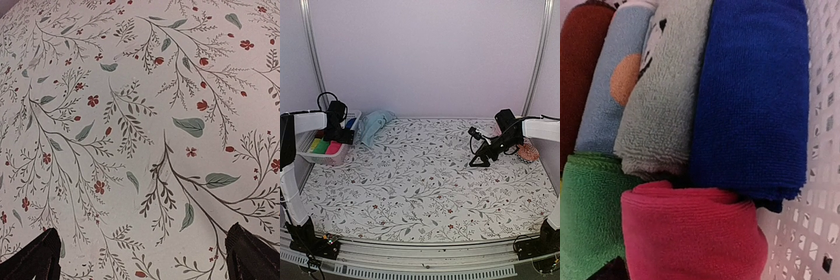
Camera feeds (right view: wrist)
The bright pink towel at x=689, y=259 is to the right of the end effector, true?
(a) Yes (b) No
(b) No
